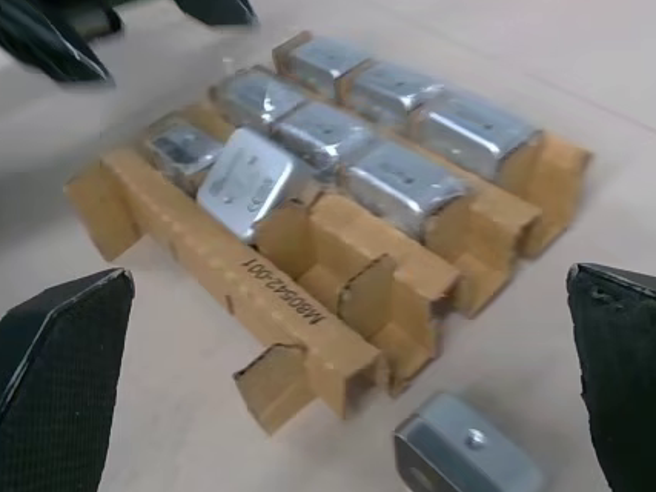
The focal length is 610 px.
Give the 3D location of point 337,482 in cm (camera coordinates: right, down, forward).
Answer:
(0.3, 8.4, 21.7)

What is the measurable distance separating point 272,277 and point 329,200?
4.5 centimetres

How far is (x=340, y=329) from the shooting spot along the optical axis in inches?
8.35

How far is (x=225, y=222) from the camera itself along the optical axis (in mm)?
256

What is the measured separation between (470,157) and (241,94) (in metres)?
0.12

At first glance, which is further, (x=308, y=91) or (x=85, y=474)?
(x=308, y=91)

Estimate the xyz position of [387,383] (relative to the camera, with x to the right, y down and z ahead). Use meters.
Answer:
(0.022, 0.051, 0.226)

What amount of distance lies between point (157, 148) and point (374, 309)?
139 mm

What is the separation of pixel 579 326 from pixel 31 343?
0.263 feet

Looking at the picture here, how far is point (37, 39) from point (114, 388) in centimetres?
20.9

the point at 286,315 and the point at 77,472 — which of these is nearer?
the point at 77,472

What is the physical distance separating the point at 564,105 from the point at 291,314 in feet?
0.69

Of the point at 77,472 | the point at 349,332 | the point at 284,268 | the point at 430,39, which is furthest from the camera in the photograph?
the point at 430,39

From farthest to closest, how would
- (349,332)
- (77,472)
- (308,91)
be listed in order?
(308,91), (349,332), (77,472)

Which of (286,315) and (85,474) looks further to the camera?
(286,315)

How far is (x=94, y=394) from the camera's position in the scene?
81 mm

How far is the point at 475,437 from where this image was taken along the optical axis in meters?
0.18

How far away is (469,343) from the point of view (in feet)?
0.81

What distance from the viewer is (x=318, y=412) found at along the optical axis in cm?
23.5

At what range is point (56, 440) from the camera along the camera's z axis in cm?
6.8

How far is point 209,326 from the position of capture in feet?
0.91

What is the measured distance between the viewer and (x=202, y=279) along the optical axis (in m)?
0.27

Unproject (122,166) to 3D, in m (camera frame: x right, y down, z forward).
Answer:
(-0.103, -0.040, 0.299)
